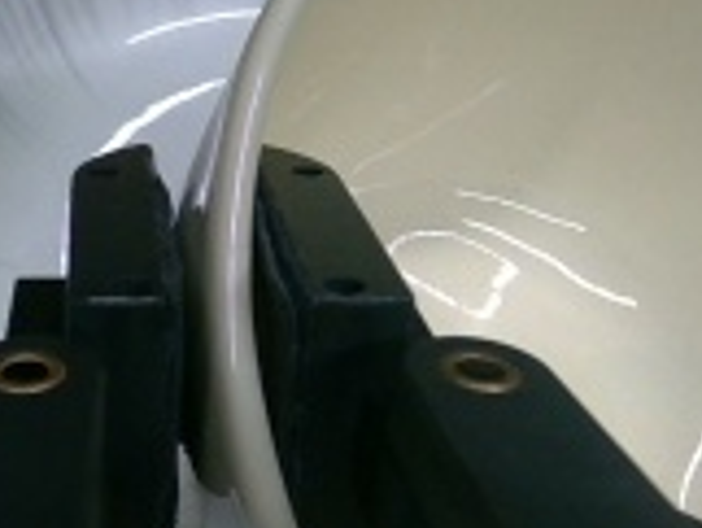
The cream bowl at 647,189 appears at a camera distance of 0.15 m.
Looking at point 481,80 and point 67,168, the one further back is point 67,168.
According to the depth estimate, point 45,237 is 0.19 m from the camera.
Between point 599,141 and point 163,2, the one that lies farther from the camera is point 163,2.
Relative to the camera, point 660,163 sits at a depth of 0.14 m.
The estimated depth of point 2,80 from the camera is 0.18 m.
